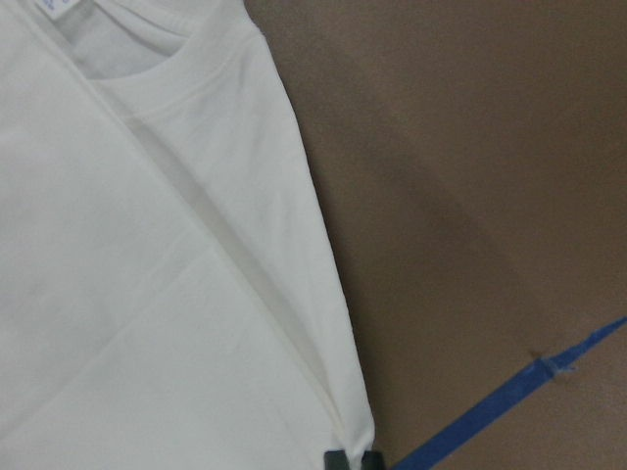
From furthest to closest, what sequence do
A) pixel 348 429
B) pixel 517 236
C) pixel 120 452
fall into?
pixel 120 452 → pixel 517 236 → pixel 348 429

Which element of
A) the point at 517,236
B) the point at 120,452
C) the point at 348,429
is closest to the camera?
the point at 348,429

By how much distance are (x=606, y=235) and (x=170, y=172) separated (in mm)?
206

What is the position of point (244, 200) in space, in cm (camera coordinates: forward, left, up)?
(22.2, 3.5, 1.6)

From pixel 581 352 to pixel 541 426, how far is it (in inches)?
1.47

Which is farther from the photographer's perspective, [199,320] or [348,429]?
[199,320]

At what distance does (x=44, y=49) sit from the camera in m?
0.238

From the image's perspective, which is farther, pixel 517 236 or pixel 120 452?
pixel 120 452

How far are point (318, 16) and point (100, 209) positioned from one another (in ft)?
0.481

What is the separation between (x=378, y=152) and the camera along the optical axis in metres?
0.215

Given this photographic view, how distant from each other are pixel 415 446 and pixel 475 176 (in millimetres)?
127

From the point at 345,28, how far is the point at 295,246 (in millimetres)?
108

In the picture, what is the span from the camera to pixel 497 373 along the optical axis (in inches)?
8.04

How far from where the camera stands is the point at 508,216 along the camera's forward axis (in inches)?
8.13

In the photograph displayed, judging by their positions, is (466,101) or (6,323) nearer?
(466,101)

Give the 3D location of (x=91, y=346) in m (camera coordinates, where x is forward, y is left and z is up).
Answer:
(0.231, 0.114, -0.058)

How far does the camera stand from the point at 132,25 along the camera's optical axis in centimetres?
23.3

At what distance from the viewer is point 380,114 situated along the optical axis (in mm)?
216

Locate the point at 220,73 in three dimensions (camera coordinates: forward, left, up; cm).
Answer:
(22.6, 4.7, 8.0)

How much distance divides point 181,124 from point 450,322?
162mm

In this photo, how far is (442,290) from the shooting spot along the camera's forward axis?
209 mm

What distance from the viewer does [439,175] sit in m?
0.211

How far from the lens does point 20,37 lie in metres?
0.240
